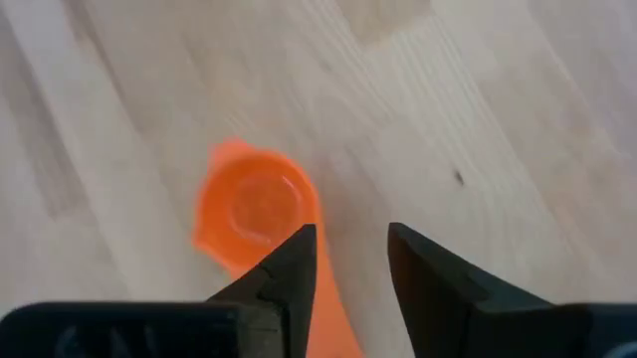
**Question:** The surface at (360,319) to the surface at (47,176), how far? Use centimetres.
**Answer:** 20.6

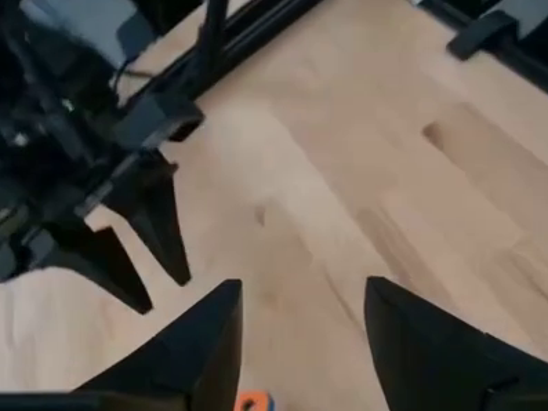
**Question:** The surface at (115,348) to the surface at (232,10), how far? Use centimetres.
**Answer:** 46.0

